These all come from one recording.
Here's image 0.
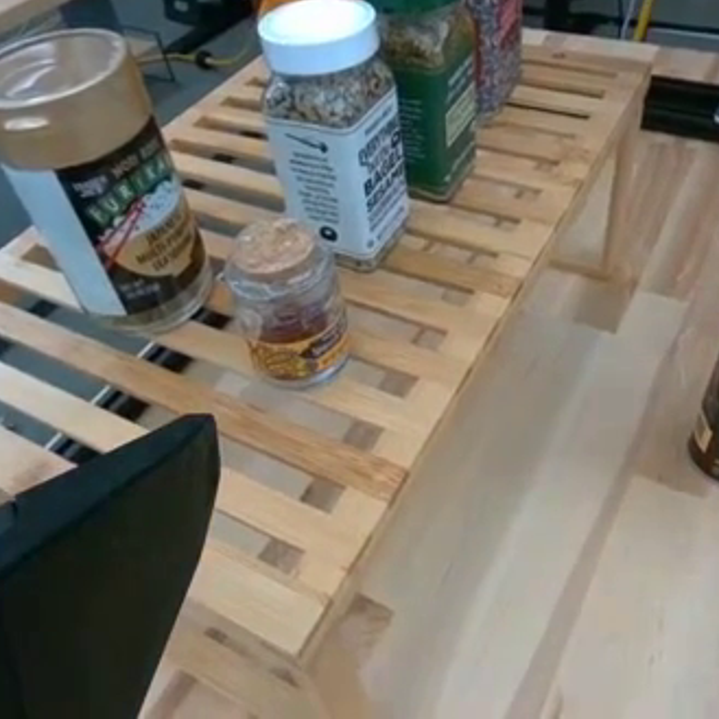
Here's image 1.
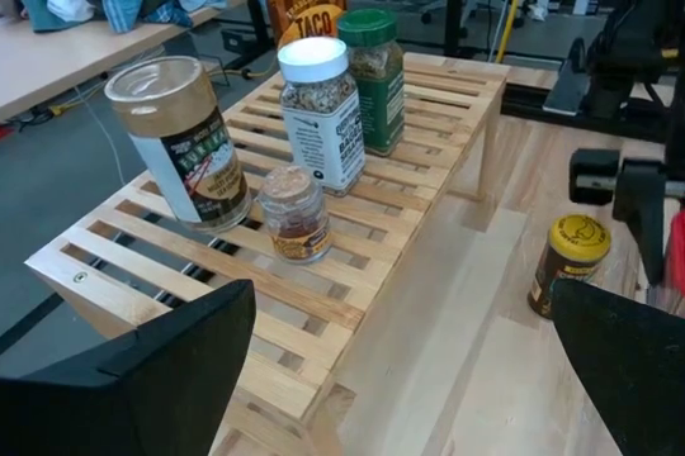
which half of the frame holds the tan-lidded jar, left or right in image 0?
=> left
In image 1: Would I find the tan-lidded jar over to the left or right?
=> left
